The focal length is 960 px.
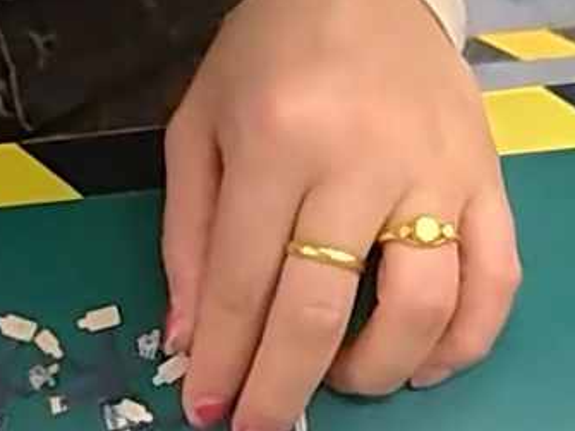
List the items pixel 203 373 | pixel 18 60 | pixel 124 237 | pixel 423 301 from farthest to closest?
pixel 18 60
pixel 124 237
pixel 203 373
pixel 423 301

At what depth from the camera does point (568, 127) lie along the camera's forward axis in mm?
272

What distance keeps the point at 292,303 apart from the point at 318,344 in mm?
11

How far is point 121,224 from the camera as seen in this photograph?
0.261 m

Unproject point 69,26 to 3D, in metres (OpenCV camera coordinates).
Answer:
(-0.094, -0.081, 0.415)

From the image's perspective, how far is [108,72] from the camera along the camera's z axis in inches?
17.04

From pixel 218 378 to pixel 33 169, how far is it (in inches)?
3.42

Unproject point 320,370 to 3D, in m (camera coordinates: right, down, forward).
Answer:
(0.007, 0.036, 0.220)

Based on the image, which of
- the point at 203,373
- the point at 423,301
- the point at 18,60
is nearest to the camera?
the point at 423,301

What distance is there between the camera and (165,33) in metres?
0.442

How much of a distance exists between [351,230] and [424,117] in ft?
0.114

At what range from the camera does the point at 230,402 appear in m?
0.233

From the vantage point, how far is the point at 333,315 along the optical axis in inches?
8.33

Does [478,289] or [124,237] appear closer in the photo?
[478,289]

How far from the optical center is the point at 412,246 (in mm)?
214

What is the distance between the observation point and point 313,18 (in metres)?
0.236

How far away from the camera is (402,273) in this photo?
0.214 metres

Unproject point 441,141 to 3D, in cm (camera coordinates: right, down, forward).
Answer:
(3.6, -1.7, 22.9)

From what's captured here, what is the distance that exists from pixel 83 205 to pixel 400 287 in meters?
0.097

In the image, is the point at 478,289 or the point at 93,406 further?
the point at 93,406

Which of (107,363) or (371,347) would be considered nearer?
(371,347)

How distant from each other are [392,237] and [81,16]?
0.805 ft

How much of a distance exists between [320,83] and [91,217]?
80 mm
